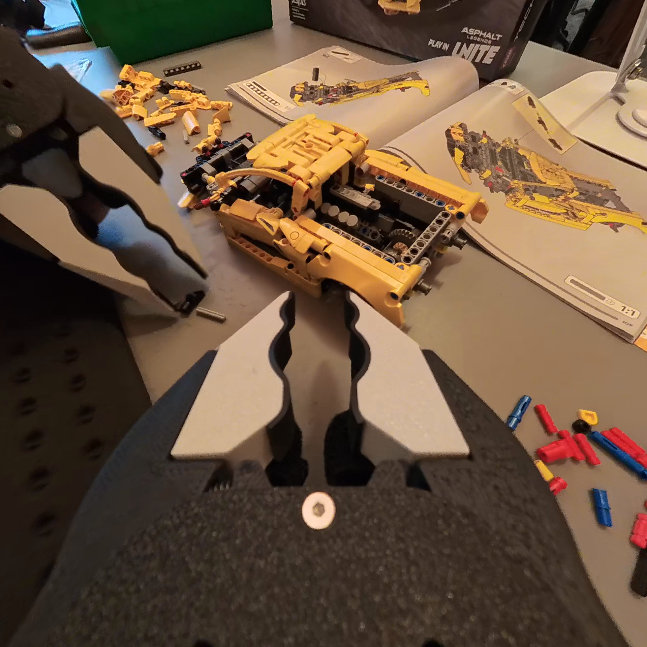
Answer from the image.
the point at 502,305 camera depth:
196 mm
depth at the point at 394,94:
286 mm
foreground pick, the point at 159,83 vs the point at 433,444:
the point at 433,444
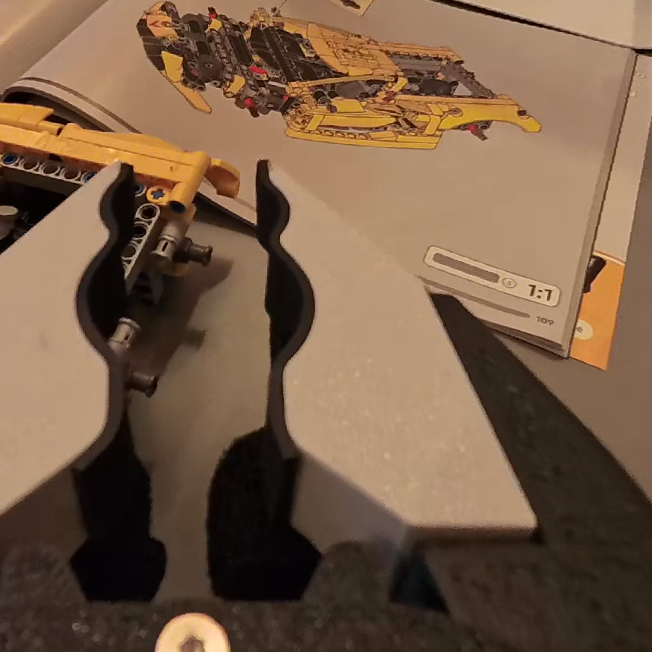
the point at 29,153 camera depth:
190 mm
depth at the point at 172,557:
179 mm
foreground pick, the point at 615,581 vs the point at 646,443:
the point at 615,581
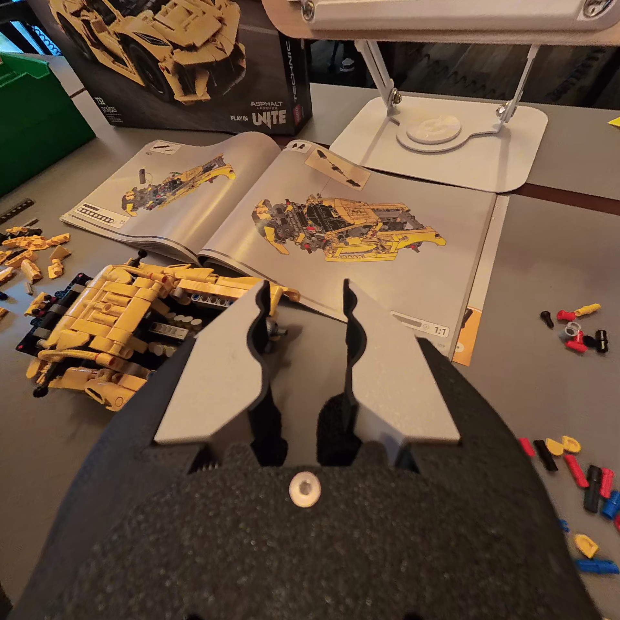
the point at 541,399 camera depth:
172 mm
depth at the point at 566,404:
169 mm
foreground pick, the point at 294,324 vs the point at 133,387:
the point at 133,387
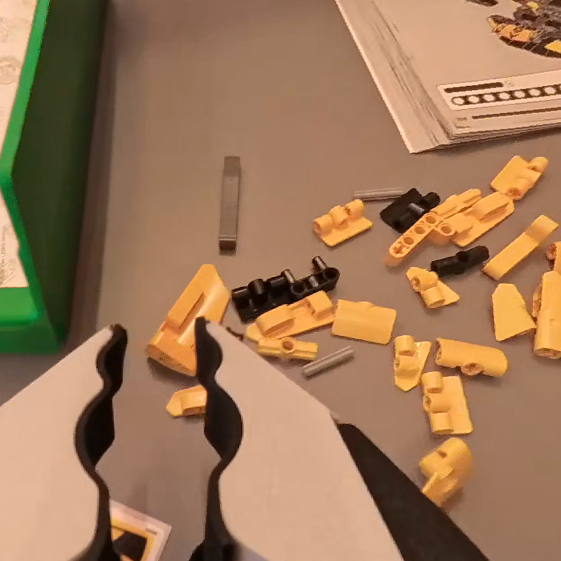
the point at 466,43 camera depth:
336 mm
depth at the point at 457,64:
325 mm
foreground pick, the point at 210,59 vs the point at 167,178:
the point at 167,178
